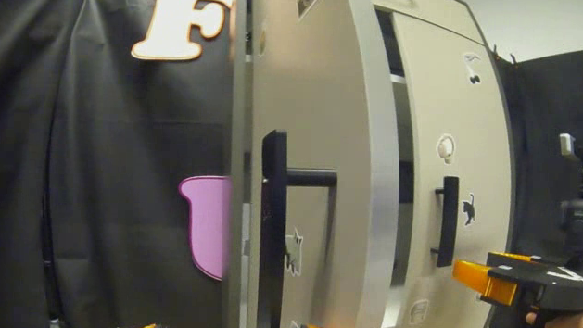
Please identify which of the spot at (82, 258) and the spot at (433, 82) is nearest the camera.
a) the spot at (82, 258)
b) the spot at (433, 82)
b)

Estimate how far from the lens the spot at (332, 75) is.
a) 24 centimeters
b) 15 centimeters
b)

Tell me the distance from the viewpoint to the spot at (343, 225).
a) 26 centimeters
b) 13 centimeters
b)

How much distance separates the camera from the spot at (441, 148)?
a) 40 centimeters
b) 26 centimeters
a)

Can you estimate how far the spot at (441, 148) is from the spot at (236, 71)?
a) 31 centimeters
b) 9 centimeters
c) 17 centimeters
a)

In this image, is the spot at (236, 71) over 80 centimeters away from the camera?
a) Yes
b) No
b)

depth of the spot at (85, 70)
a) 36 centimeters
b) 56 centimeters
b)

